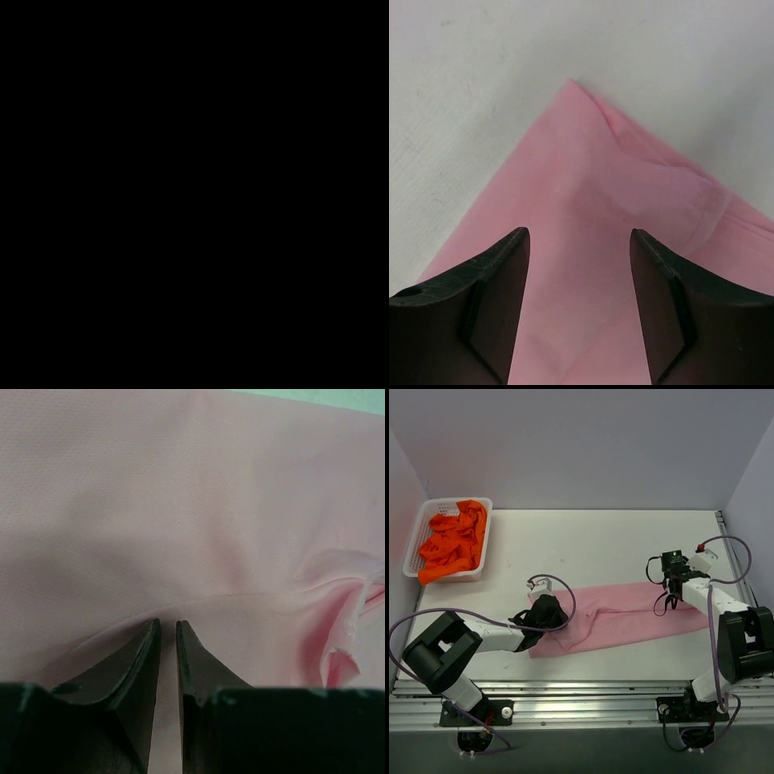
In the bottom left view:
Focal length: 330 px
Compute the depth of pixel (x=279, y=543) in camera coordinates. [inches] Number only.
7.0

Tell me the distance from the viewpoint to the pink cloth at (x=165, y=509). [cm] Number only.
14.5

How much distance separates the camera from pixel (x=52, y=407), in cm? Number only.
12.1

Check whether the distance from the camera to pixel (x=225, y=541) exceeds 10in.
no

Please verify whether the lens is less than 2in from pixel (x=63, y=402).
no

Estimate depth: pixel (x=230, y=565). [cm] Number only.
16.5

